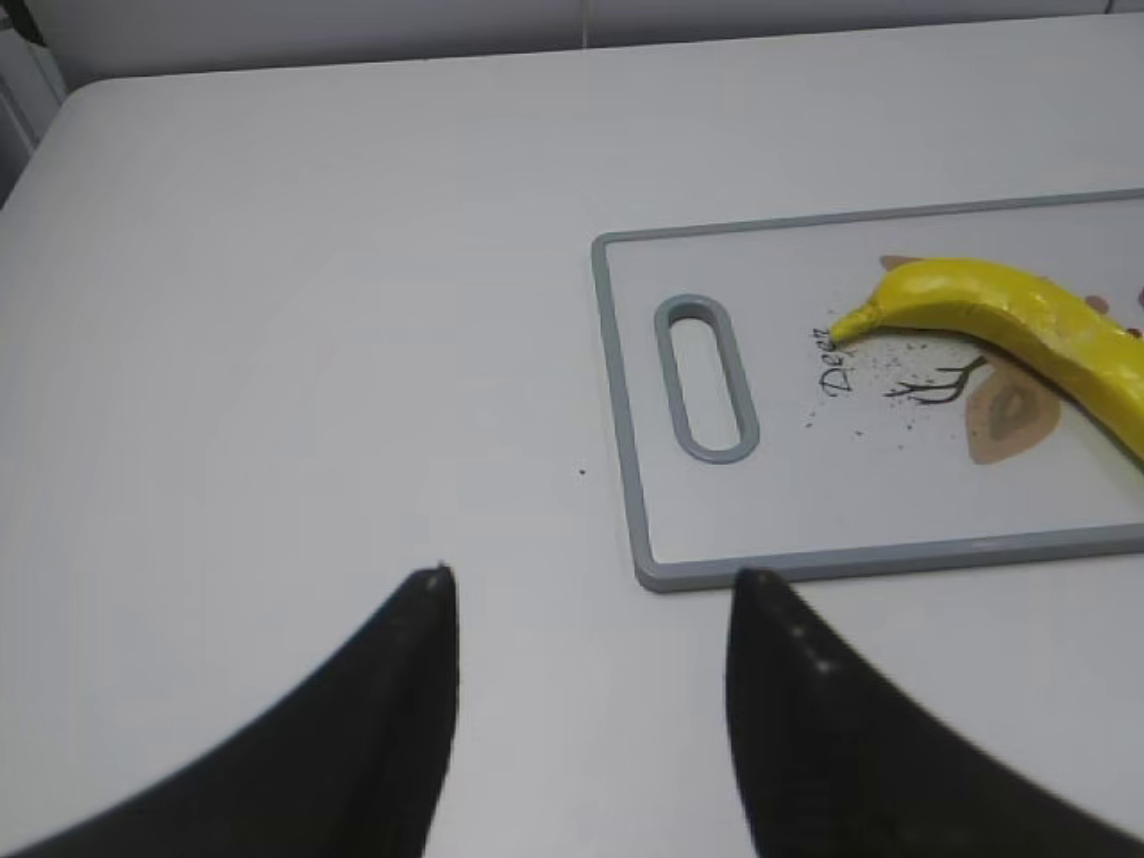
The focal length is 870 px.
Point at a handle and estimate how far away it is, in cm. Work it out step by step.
Location: (701, 308)
Edges: (665, 389), (741, 370)
Apparent size = √((741 - 665)² + (389 - 370)²) = 78 px
True size ≈ 3.9 cm
Distance from the camera = focal length × true size / apparent size = 870 × 3.9 / 78 = 43.5 cm
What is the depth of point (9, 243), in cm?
52.6
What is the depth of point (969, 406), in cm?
41.8
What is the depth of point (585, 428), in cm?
42.6
